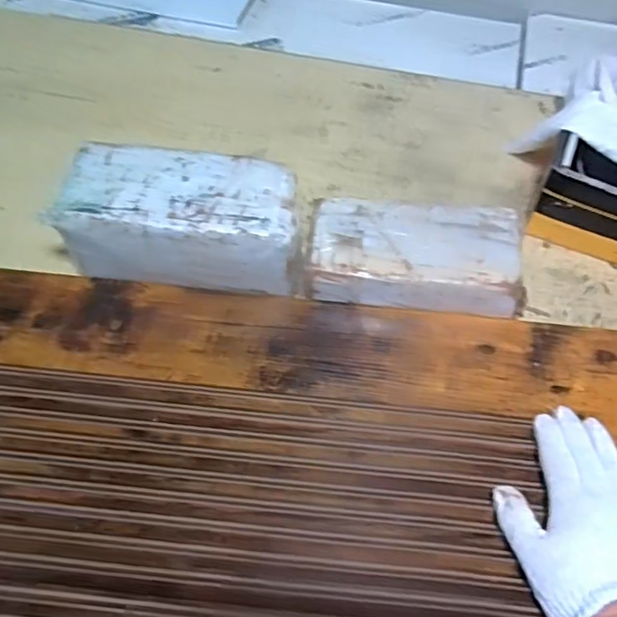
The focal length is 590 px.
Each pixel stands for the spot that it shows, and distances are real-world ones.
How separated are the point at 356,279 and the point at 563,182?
23.4cm

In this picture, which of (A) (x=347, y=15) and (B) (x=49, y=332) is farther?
(A) (x=347, y=15)

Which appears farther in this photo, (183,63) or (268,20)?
(268,20)

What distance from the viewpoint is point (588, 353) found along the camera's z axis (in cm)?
54.3

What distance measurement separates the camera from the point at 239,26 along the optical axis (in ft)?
2.976

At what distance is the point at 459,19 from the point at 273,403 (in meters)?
0.754

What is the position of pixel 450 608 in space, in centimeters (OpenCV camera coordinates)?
(10.1, 21.3, 39.4)

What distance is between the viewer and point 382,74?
0.813 metres

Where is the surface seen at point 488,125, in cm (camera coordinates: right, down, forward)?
(23.4, -23.2, 76.4)

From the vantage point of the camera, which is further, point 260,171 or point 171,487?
point 260,171

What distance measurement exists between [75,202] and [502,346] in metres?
0.413

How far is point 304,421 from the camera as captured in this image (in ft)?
1.584

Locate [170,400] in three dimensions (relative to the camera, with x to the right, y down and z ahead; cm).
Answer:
(-11.3, 7.8, 49.1)

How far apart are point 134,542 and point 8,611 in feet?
0.294

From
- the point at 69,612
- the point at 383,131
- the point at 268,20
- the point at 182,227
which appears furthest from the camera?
the point at 268,20

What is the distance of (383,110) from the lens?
2.544 ft

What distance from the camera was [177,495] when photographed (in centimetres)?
44.8

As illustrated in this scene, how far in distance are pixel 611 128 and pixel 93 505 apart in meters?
0.595

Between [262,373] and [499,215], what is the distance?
280 mm

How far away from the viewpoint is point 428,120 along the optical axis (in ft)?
2.523

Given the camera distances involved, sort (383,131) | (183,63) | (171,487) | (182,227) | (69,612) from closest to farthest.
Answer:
(69,612) < (171,487) < (182,227) < (383,131) < (183,63)

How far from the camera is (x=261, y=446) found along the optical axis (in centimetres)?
47.2

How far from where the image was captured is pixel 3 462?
0.459 m
